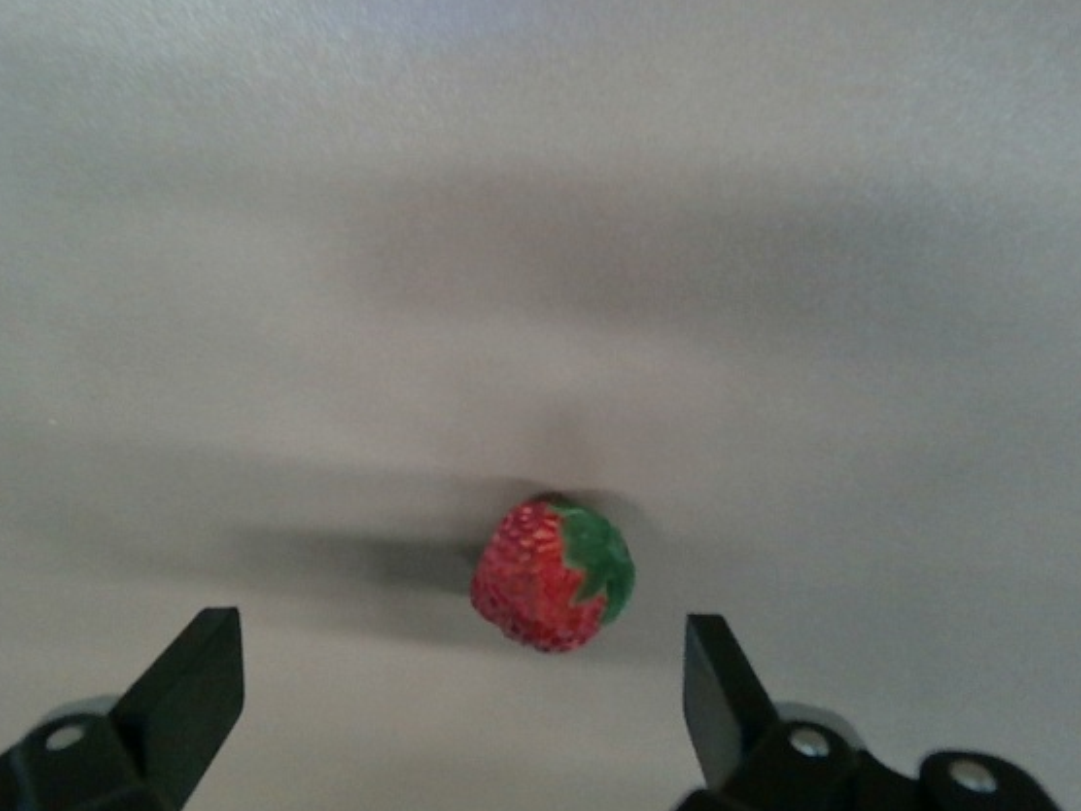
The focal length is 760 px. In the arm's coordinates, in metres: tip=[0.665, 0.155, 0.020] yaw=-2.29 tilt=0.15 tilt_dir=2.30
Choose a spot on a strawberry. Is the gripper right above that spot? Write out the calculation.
Strawberry: at (557, 574)
Where the gripper would land: (472, 609)
Offset right in the picture ≈ 0.019 m
Offset up in the picture ≈ 0.014 m
Picture right, in the arm's axes = (cos(yaw), sin(yaw)) = (cos(-2.29), sin(-2.29)) = (-0.659, -0.752)
Picture up, in the arm's axes = (-sin(yaw), cos(yaw)) = (0.752, -0.659)
Move = offset right × picture right + offset up × picture up = 0.019 × (-0.659, -0.752) + 0.014 × (0.752, -0.659) = (-0.002, -0.024) m
Target = tip + move = (0.665, 0.155) + (-0.002, -0.024) = (0.663, 0.131) m
Length of the move = √((-0.002)² + (-0.024)²) = 0.024 m
Lined up (within 0.02 m)? 0.024 ≥ 0.02, so no
